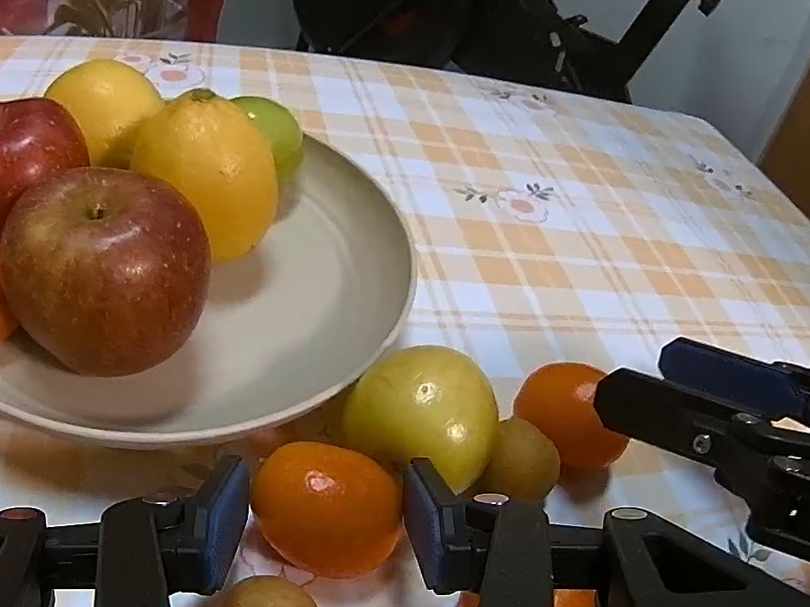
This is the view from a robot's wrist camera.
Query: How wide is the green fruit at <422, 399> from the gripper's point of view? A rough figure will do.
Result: About 0.04 meters
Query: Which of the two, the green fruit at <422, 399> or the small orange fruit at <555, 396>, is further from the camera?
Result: The small orange fruit
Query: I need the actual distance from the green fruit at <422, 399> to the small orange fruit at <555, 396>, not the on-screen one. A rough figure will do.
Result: About 0.06 meters
